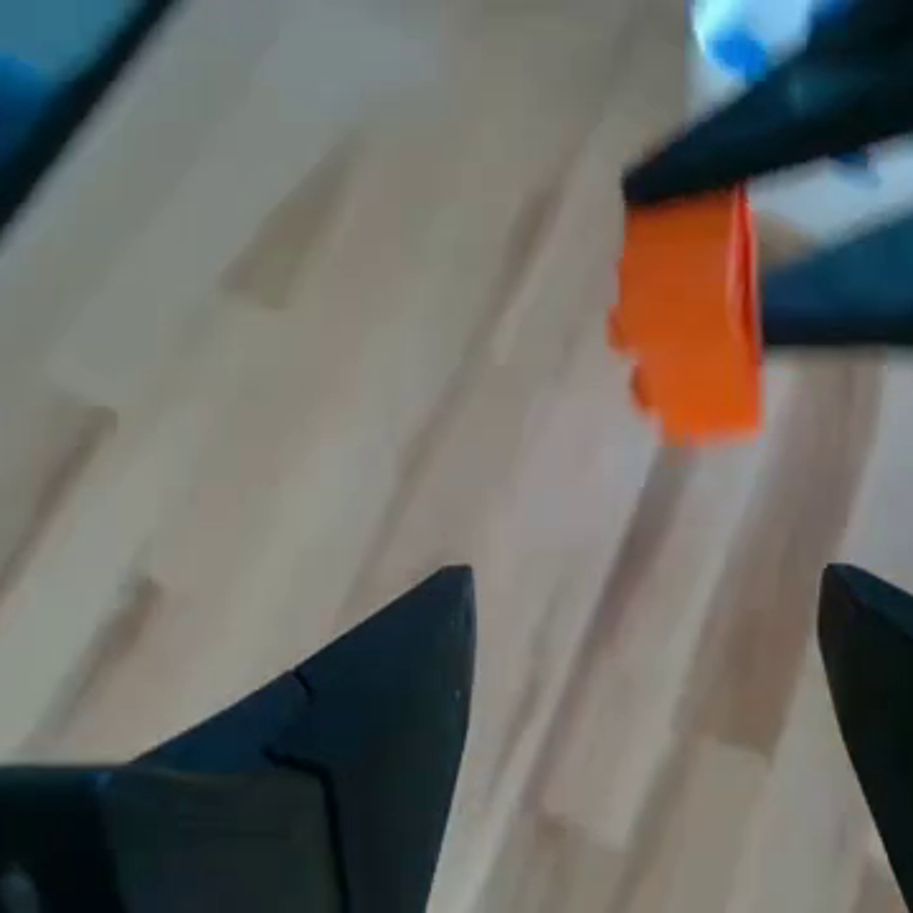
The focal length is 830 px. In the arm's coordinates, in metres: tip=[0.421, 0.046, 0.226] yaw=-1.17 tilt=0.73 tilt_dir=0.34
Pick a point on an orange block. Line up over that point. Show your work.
Orange block: pixel (691, 315)
Where the gripper would land: (574, 718)
Offset right in the image: about 0.009 m
Offset up in the image: about 0.053 m
Image right, in the arm's axes = (cos(yaw), sin(yaw)) = (cos(-1.17), sin(-1.17)) = (0.390, -0.921)
Image up, in the arm's axes = (-sin(yaw), cos(yaw)) = (0.921, 0.390)
Move = offset right * image right + offset up * image up = 0.009 * (0.390, -0.921) + 0.053 * (0.921, 0.390) = (0.052, 0.012) m
New position = tip + move = (0.421, 0.046) + (0.052, 0.012) = (0.473, 0.058) m
Distance to move = sqrt(0.052^2 + 0.012^2) = 0.053 m
Already lined up (within 0.02 m)? 0.053 >= 0.02, so no
